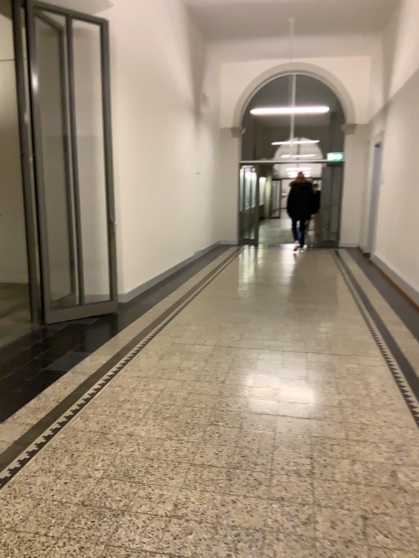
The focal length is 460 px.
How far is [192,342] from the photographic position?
4242 millimetres

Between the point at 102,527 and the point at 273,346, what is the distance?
96.8 inches

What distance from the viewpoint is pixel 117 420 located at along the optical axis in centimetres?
279

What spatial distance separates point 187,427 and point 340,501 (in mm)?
969

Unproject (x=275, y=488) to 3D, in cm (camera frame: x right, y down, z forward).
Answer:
(31, 100, 216)

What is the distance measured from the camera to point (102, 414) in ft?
9.41

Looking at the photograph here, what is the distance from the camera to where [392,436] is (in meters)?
2.62

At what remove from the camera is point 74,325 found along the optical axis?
475 cm

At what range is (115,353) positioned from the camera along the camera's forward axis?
3928mm

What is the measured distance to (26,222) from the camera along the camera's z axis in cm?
462

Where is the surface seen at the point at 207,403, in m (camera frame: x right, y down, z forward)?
(-0.01, 0.85, 3.03)

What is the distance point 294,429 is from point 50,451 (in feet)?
4.45

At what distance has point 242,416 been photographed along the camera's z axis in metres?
2.85

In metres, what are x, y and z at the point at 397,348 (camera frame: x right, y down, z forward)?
(1.65, 0.66, 4.06)

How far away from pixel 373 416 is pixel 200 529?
4.68 ft

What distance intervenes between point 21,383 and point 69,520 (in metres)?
1.55

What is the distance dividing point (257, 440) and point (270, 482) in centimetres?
38

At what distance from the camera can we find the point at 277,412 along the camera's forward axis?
9.52 ft
